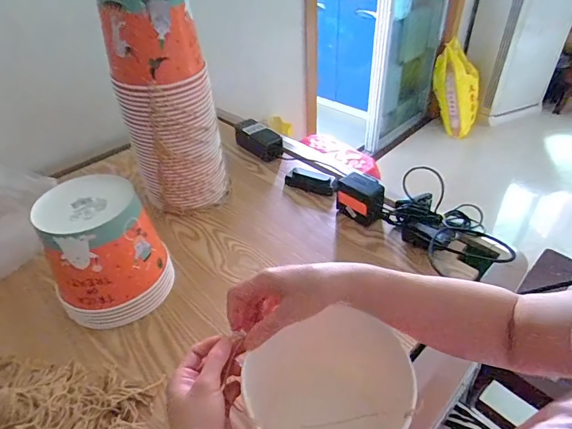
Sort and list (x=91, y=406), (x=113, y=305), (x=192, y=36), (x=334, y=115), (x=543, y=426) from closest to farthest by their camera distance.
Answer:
1. (x=543, y=426)
2. (x=91, y=406)
3. (x=113, y=305)
4. (x=192, y=36)
5. (x=334, y=115)

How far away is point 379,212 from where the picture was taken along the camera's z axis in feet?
2.296

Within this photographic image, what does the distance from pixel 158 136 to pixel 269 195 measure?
0.822ft

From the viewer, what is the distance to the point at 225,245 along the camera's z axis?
71.0 cm

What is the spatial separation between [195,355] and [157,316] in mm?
224

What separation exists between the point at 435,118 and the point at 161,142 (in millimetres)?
2081

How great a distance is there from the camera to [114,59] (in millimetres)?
620

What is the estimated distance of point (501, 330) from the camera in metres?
0.410

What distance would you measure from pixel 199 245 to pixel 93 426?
328 millimetres

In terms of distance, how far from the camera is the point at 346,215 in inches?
29.34

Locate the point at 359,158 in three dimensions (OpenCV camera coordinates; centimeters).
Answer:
(22.0, -16.9, 120.6)

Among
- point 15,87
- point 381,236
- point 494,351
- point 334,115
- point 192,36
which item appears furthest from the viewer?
point 334,115

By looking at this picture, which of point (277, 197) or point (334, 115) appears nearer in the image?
point (277, 197)

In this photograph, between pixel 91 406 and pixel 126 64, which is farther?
pixel 126 64

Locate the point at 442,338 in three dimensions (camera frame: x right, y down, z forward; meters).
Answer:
(0.164, 0.130, 0.419)

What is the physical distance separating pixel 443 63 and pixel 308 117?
793 millimetres

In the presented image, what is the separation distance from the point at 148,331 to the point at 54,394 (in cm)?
13.7

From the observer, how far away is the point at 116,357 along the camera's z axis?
547 millimetres

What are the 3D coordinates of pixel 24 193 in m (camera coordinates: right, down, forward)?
(-0.456, -0.037, 0.702)

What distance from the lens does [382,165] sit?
2.483 meters

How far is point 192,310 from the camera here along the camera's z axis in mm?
606

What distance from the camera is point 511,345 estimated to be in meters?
0.406

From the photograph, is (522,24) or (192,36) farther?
(522,24)
